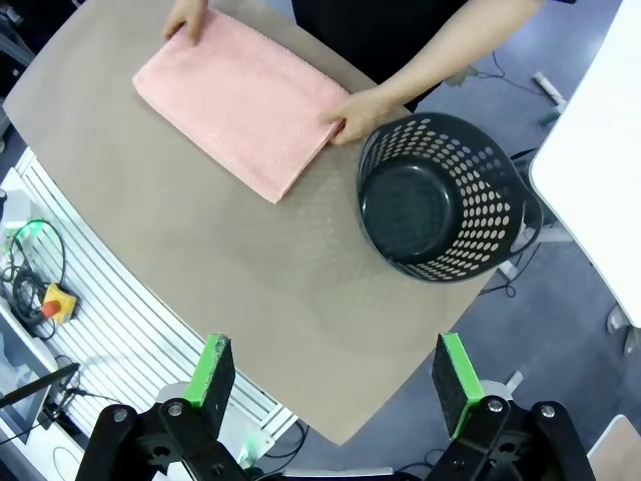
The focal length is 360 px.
10 inches — is pixel column 453, row 184 closer than that to the camera?

No

i need the depth for pixel column 567, row 70
(Unit: inches) Roughly is fine.

Approx. 64 inches

Distance between pixel column 567, row 70 and pixel column 224, row 214 please
(Unit: inches) Roughly is fine.

Approx. 85 inches

Where along the depth axis is pixel column 292, row 160, counting from the camera, in inches? Roughly is fine.

Approx. 25 inches

how far away is pixel column 200, row 186 from the camera in this shot
(Unit: inches) Roughly is fine.

Approx. 26 inches

how far away is pixel column 529, row 304 from the camera in this shot
(Unit: inches) Roughly is fine.

Approx. 63 inches

From where this photo was taken, how far away is pixel column 381, row 279, in inches? Roughly is fine.

Approx. 26 inches

How much distance separates the camera from pixel column 224, row 214, in inches? Roughly is fine.

Approx. 26 inches

